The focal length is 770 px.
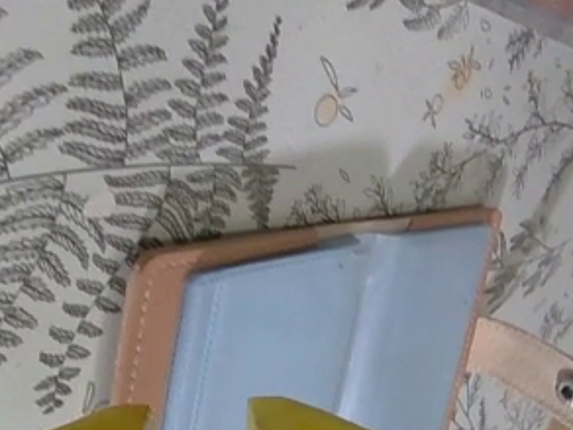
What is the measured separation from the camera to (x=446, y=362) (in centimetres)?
26.2

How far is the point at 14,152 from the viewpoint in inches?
4.93

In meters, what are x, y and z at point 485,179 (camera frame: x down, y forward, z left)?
(-0.012, 0.267, -0.066)

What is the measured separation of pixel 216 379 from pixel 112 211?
0.047 meters

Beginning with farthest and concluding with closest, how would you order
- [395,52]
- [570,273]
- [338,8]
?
[570,273]
[395,52]
[338,8]

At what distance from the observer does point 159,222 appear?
0.515 ft

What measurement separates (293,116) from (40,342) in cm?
7.7

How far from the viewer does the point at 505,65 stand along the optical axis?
254mm

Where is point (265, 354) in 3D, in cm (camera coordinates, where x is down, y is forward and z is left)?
(3.2, 17.9, 0.5)

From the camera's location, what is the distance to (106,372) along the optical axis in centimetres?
15.8

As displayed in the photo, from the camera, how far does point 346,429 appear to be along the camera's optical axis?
3.31 inches

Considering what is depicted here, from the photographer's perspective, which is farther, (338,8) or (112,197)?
(338,8)

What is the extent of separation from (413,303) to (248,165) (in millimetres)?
81

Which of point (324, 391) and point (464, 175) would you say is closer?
point (324, 391)

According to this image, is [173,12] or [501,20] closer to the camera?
[173,12]

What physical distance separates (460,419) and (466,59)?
148mm

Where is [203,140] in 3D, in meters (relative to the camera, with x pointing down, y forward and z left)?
(-0.016, 0.159, 0.018)

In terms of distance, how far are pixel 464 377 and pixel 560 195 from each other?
8.4cm

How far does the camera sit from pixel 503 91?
25.8 centimetres

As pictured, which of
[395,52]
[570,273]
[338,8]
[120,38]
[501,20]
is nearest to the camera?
[120,38]

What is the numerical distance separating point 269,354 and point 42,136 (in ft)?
0.260

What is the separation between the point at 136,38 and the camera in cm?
13.8

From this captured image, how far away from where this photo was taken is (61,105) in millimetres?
130
